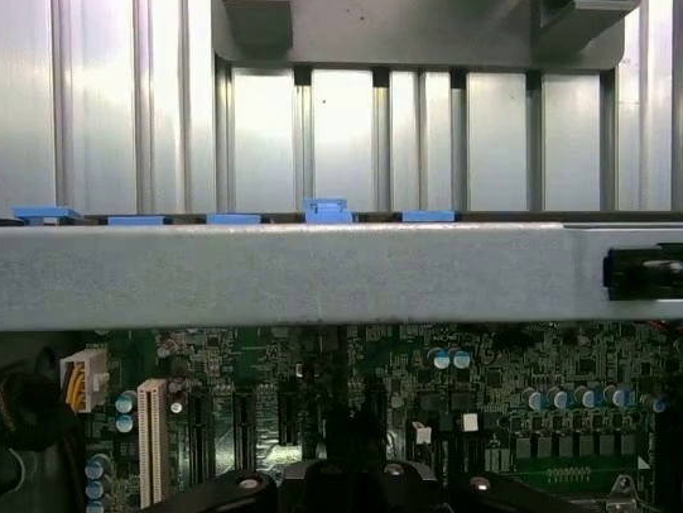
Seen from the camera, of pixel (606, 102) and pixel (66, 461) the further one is pixel (606, 102).
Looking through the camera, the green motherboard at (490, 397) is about 9.3 inches away.
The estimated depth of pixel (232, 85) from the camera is 9.8 inches.
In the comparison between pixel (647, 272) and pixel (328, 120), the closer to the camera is pixel (647, 272).
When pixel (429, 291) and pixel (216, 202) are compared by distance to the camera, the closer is pixel (429, 291).
